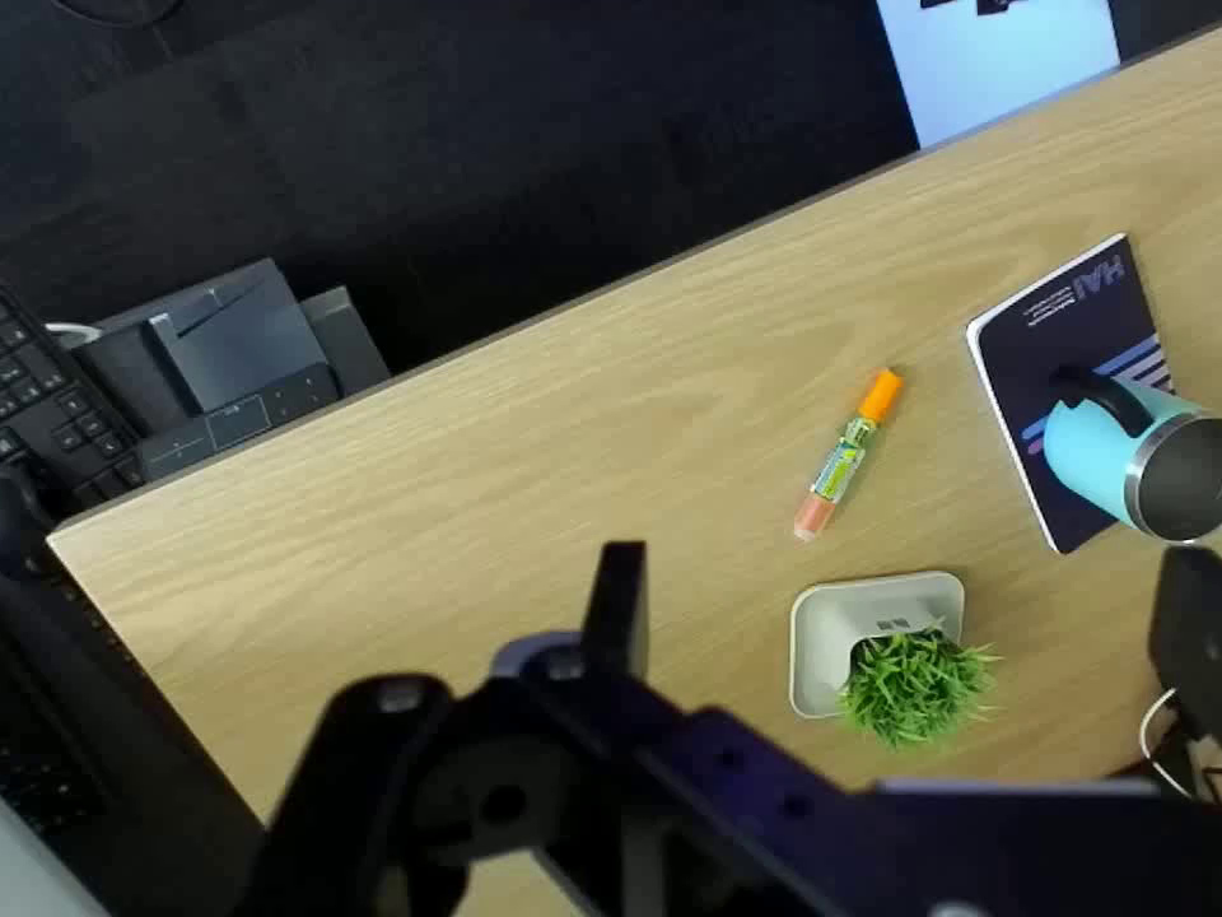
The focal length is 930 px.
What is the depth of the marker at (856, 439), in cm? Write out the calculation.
True size ≈ 13.7 cm
Edge pixels: (800, 539), (894, 373)
Size in the image = √((894 - 800)² + (539 - 373)²) = 191 px
Depth = focal length · true size / size in the image = 930 · 13.7 / 191 = 66.7 cm
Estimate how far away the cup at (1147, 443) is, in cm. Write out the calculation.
True size ≈ 9.0 cm
Edge pixels: (1117, 517), (1168, 393)
Size in the image = √((1168 - 1117)² + (517 - 393)²) = 134 px
Depth = focal length · true size / size in the image = 930 · 9.0 / 134 = 62.5 cm
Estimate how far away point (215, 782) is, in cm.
85.8
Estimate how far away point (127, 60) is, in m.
1.20
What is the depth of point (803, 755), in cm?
75.1
